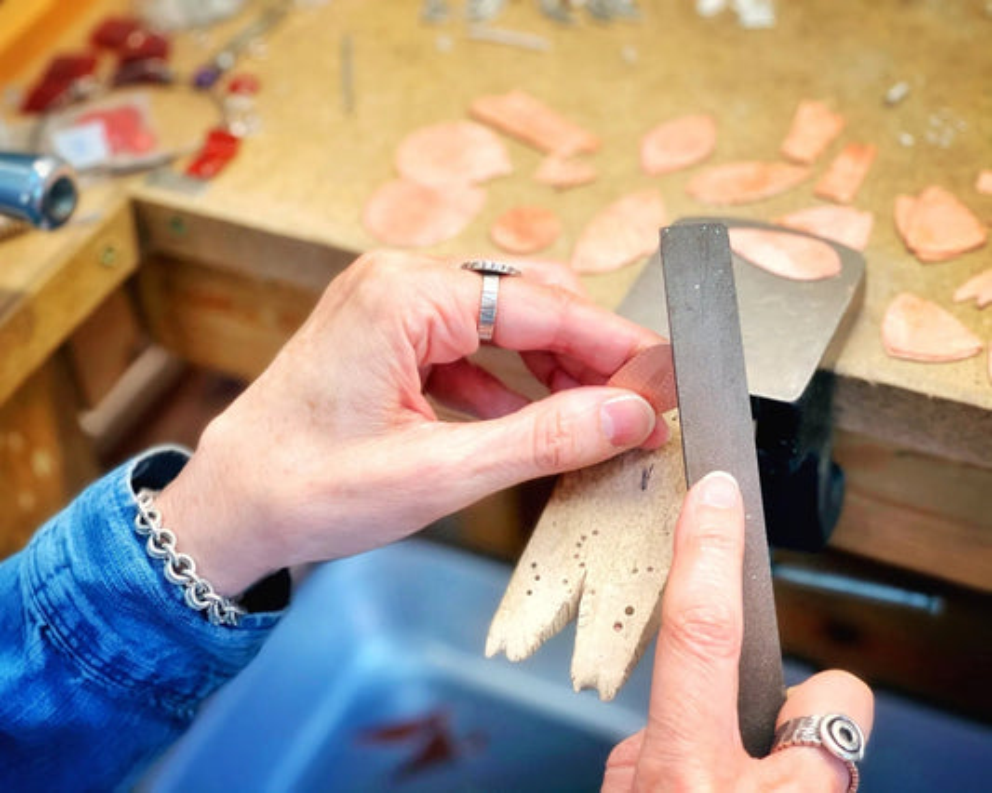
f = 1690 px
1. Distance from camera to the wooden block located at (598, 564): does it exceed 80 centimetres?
No
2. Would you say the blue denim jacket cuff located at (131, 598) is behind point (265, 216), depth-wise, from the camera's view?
No
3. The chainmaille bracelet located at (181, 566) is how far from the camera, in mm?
Around 621 millimetres.
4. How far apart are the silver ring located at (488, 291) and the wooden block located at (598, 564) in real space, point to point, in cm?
~11 centimetres
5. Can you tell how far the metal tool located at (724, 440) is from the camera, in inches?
The camera is 22 inches from the metal tool located at (724, 440).
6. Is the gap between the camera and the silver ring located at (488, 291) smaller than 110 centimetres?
Yes
